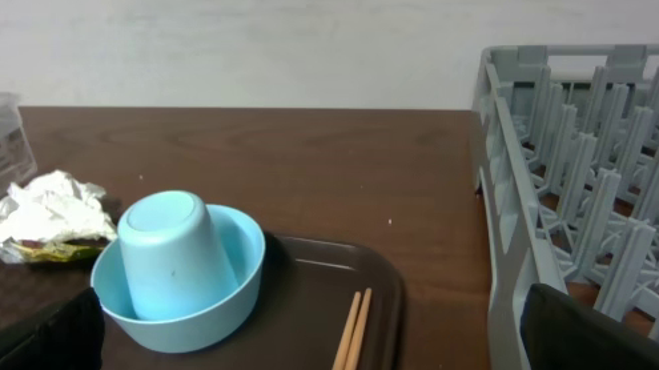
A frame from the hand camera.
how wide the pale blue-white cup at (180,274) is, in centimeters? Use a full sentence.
The pale blue-white cup at (180,274) has a width of 6.1 centimetres.
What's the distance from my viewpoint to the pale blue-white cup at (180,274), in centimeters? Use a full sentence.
The distance from the camera to the pale blue-white cup at (180,274) is 26.6 centimetres.
